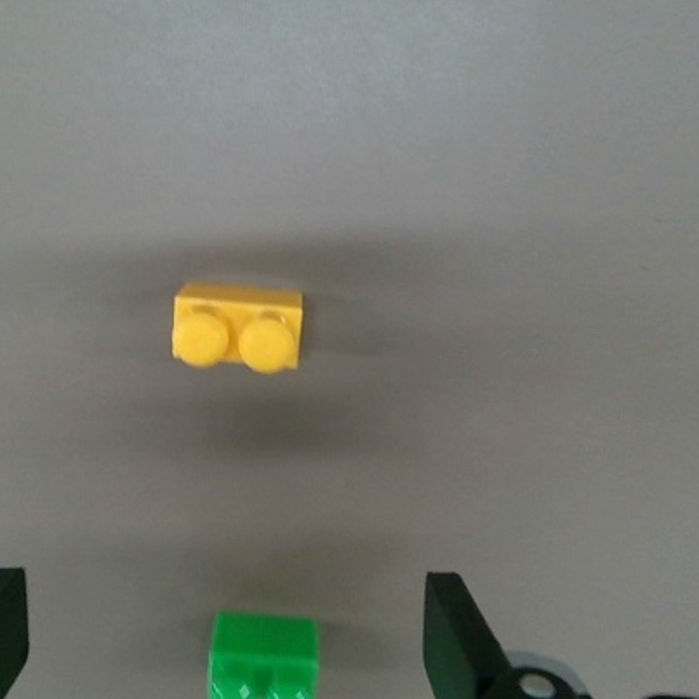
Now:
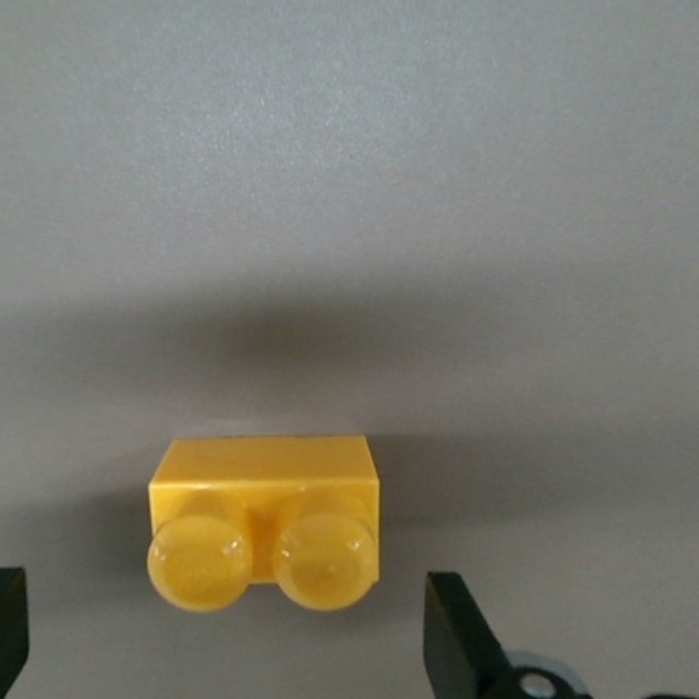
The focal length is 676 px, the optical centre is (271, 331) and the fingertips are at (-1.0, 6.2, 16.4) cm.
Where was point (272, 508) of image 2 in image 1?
[242, 319]
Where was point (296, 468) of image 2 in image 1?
[258, 300]
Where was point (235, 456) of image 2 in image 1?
[224, 290]
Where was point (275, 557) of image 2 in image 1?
[241, 341]
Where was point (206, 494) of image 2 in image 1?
[205, 306]
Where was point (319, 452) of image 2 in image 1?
[272, 295]
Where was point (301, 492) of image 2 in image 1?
[259, 312]
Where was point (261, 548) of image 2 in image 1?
[233, 339]
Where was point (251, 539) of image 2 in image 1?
[228, 334]
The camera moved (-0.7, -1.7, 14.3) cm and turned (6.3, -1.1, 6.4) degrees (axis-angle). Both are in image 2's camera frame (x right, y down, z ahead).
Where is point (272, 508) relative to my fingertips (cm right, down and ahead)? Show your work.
Match in image 1: (242, 319)
Lens distortion: small
Without the rotation = (242, 319) rotated by (-6.3, 1.1, -6.4) degrees = (258, 396)
Shift in y = 396 - 508 = -112 px
Pixels from centre = 396 - 331 = 65 px
Depth = (focal length * move down - pixels from centre * move ahead) / shift = (676 * (-1.7) - 65 * 14.3) / (-112) = (-1149.2 - 929.5) / (-112) = -2078.7 / (-112) = 18.6 cm
Right of the camera = (x - centre x) * depth / focal length = (272 - 271) * 18.6 / 676 = 0.0 cm
Down from the camera = (y - centre y) * depth / focal length = (508 - 331) * 18.6 / 676 = 4.9 cm
From the fingertips = (right, down, depth) - fingertips = (0.0, 4.9, 18.6) - (-1.0, 6.2, 16.4) = (1.0, -1.3, 2.2) cm
Between the fingers? no
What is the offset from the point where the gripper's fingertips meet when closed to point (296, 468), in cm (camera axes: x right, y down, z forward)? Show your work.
Match in image 1: (258, 300)
Lens distortion: small
Without the rotation = (258, 300) rotated by (-6.3, 1.1, -6.4) degrees = (272, 375)
Shift in y = 375 - 468 = -93 px
Pixels from centre = 375 - 331 = 44 px
Depth = (focal length * move down - pixels from centre * move ahead) / shift = (676 * (-1.7) - 44 * 14.3) / (-93) = (-1149.2 - 629.2) / (-93) = -1778.4 / (-93) = 19.1 cm
Right of the camera = (x - centre x) * depth / focal length = (296 - 271) * 19.1 / 676 = 0.7 cm
Down from the camera = (y - centre y) * depth / focal length = (468 - 331) * 19.1 / 676 = 3.9 cm
From the fingertips = (right, down, depth) - fingertips = (0.7, 3.9, 19.1) - (-1.0, 6.2, 16.4) = (1.7, -2.3, 2.7) cm
Between the fingers? no
